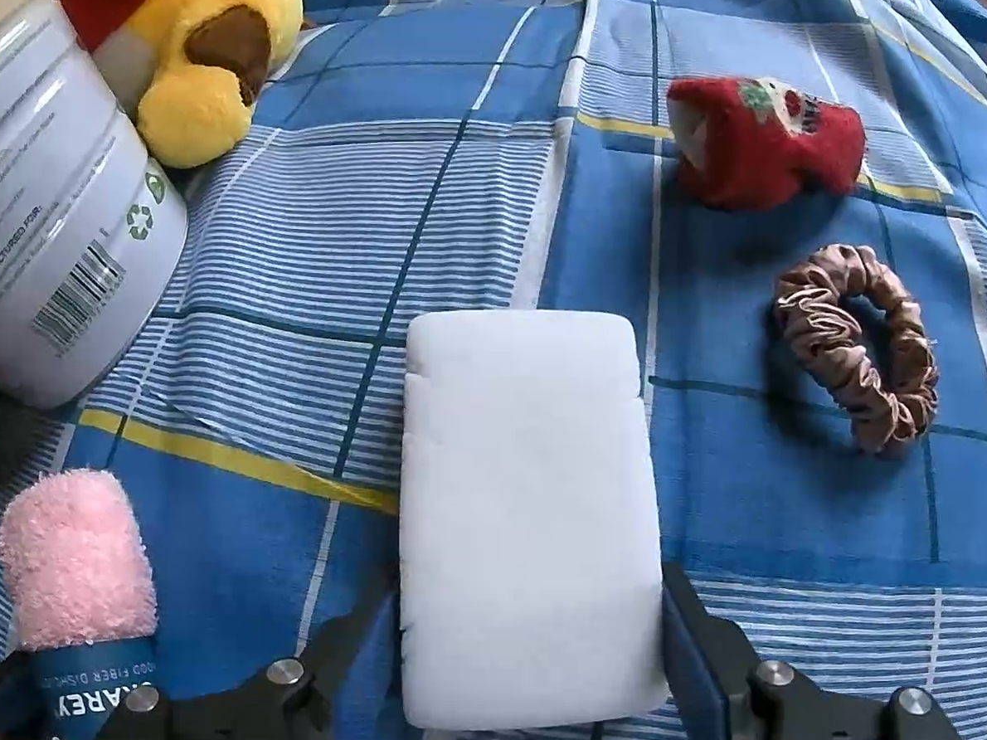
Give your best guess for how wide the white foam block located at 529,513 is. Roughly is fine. The width across the white foam block located at 529,513 works out to 6 centimetres.
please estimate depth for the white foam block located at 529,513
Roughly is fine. The image puts the white foam block located at 529,513 at a depth of 10 centimetres.
